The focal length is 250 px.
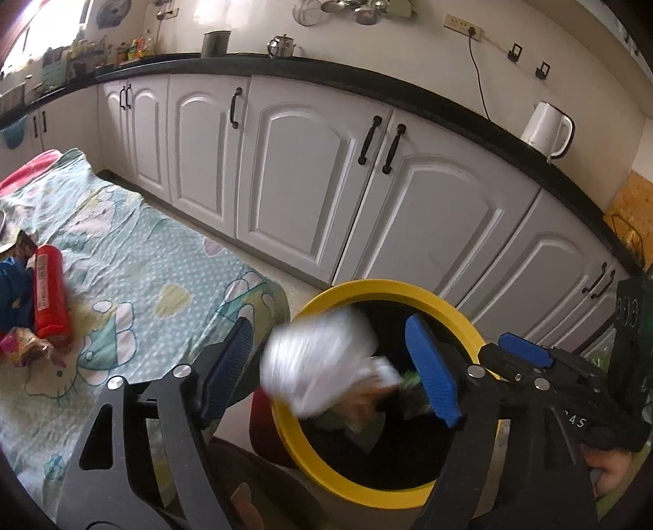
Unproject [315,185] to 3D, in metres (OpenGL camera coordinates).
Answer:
(-0.029, 0.202, -0.662)

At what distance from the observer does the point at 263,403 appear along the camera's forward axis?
40.3 cm

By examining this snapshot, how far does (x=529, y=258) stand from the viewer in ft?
1.680

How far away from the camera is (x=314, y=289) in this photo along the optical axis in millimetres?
931

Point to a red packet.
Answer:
(51, 296)

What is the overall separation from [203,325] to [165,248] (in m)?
0.098

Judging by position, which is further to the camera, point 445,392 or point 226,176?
point 226,176

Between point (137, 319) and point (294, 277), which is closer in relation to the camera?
point (137, 319)

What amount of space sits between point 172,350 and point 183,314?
0.033 m

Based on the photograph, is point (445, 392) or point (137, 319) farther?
point (137, 319)

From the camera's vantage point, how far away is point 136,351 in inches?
5.27

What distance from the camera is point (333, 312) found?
284 millimetres

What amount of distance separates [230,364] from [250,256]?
917mm

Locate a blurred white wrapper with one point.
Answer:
[323,363]

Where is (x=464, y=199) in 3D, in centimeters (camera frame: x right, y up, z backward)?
(32.8, 14.2, -51.9)

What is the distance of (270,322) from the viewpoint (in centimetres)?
21.4

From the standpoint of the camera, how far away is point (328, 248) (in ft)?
2.530

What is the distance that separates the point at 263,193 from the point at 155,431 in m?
0.723

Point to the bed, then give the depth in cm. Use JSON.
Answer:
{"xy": [163, 261], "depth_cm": 20.1}

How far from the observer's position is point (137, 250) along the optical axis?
0.649 feet

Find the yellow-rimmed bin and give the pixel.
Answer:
(457, 310)
